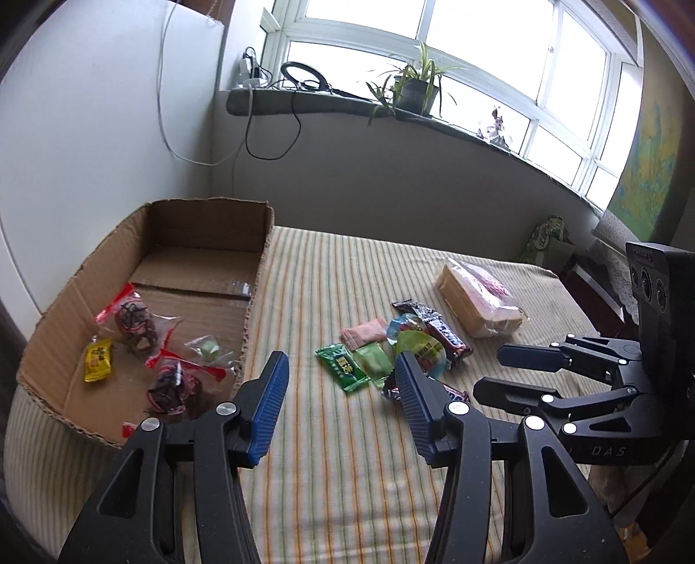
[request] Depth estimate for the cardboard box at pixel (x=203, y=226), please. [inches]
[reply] 10.9 inches.
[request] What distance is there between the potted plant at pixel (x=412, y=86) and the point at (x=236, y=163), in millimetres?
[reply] 516 millimetres.
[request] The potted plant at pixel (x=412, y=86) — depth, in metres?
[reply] 0.540 metres.
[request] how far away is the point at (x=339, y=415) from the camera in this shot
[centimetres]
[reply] 18.0 centimetres.
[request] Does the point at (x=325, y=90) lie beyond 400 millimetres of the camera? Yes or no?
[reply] Yes.
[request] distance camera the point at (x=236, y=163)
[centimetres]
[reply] 62.6 centimetres.
